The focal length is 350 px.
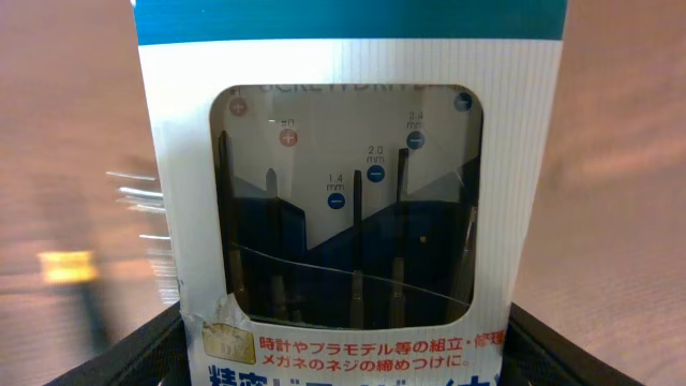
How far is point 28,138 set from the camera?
0.244m

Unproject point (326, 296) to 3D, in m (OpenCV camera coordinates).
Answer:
(-0.003, 0.022, 0.072)

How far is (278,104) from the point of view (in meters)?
0.065

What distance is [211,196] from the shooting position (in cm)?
6.8

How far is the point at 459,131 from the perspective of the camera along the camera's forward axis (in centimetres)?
6.4

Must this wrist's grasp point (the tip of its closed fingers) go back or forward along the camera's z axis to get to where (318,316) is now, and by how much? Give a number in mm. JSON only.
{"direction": "back", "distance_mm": 23}

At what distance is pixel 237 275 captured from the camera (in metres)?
0.072

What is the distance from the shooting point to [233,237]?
0.071 metres

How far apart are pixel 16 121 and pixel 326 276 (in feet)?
0.954

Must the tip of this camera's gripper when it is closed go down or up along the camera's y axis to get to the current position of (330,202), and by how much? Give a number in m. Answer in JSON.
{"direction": "up", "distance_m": 0.033}

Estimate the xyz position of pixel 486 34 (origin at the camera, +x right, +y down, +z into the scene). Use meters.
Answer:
(0.024, -0.026, 0.058)

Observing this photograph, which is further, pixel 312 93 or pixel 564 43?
pixel 564 43

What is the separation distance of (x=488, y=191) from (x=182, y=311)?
0.067 m

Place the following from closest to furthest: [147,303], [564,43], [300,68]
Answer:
[300,68]
[564,43]
[147,303]

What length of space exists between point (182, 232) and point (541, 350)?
73mm

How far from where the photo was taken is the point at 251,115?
2.58 inches

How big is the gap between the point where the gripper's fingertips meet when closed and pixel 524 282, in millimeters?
193

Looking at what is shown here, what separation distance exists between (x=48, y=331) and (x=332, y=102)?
0.316 metres

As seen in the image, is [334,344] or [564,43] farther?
[564,43]

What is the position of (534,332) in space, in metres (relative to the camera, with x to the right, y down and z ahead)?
(0.039, 0.028, 0.069)

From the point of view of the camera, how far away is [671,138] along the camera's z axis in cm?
22.3

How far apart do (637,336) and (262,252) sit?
11.44 inches

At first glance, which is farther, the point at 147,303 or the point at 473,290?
the point at 147,303

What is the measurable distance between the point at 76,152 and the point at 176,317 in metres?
0.231

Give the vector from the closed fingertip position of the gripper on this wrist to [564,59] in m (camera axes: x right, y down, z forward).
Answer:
(0.144, -0.120, 0.126)

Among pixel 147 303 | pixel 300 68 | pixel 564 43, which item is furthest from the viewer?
pixel 147 303

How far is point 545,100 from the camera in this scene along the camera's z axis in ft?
0.199
